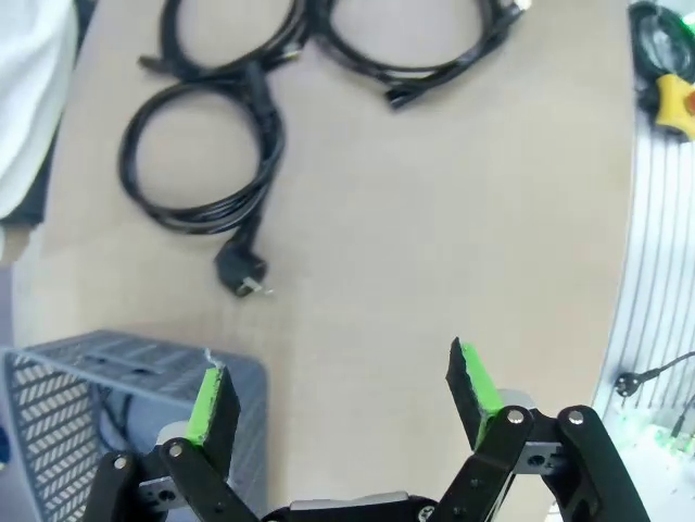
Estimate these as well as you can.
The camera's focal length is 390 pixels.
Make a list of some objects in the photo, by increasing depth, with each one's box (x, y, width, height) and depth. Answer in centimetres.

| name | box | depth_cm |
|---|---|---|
| gray plastic basket | [4, 331, 263, 191] | 28.4 |
| coiled black cable | [118, 62, 168, 173] | 28.9 |
| coiled black cable | [308, 0, 223, 109] | 29.1 |
| coiled black cable | [139, 0, 170, 80] | 30.1 |
| black power plug | [215, 213, 56, 85] | 30.2 |
| black power plug | [615, 372, 29, 26] | 42.4 |

